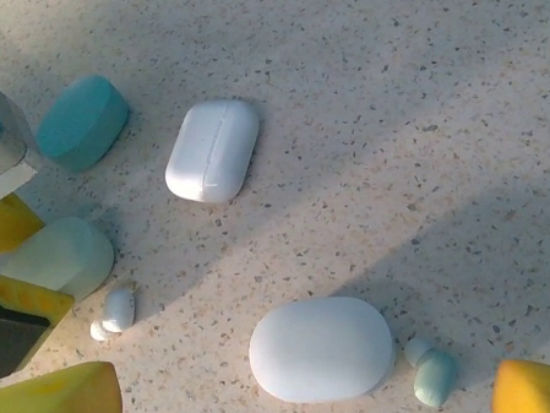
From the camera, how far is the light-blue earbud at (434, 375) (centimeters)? Roughly 18.5 cm.
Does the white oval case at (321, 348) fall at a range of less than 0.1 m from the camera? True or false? False.
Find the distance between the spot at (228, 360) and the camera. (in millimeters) Its depth is about 226 mm.
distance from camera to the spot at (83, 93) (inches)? 11.7 in from the camera.
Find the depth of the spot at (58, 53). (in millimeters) The camera is 360 mm from the spot at (58, 53).
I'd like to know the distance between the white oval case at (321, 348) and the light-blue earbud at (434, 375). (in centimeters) 4.5 cm or so.
